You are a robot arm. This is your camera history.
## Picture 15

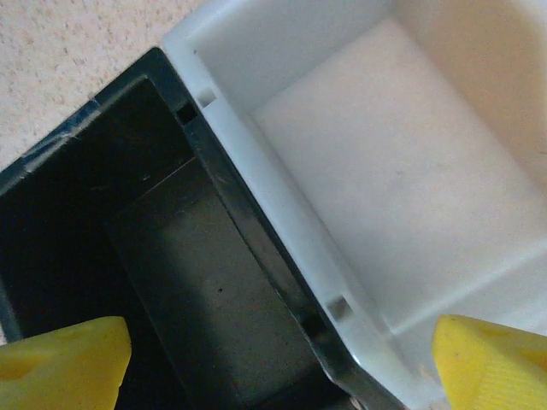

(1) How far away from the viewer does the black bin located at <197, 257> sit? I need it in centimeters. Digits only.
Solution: 20.2
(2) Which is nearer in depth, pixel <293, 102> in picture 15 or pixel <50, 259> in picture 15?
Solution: pixel <50, 259> in picture 15
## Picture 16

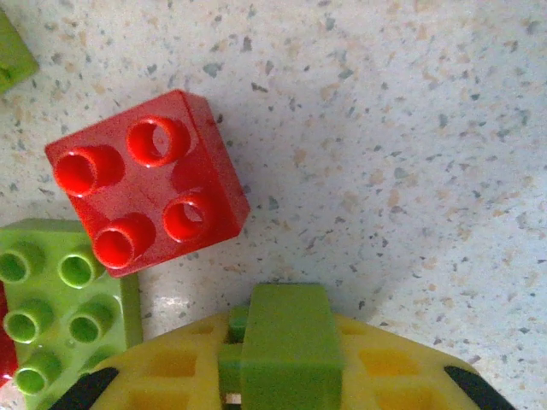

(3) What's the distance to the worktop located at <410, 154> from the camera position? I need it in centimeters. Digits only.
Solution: 8.3
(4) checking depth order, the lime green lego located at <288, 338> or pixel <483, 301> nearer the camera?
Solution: lime green lego located at <288, 338>
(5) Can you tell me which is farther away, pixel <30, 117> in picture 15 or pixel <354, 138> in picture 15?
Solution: pixel <30, 117> in picture 15
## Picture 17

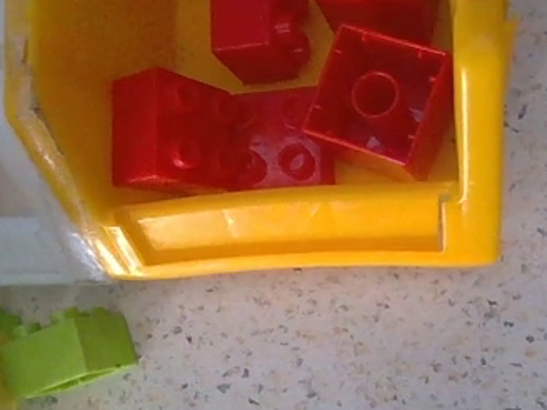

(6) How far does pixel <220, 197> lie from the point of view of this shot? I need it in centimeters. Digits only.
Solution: 18.6
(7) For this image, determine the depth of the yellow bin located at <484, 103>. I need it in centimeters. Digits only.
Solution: 14.1
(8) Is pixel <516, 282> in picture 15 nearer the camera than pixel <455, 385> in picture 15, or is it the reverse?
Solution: pixel <455, 385> in picture 15
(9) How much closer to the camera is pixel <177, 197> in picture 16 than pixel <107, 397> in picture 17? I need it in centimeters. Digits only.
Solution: 17.5
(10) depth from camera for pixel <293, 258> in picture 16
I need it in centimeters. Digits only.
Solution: 9.1
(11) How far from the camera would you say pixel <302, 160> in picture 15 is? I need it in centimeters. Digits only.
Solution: 19.5
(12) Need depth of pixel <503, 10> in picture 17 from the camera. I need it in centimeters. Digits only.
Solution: 13.7
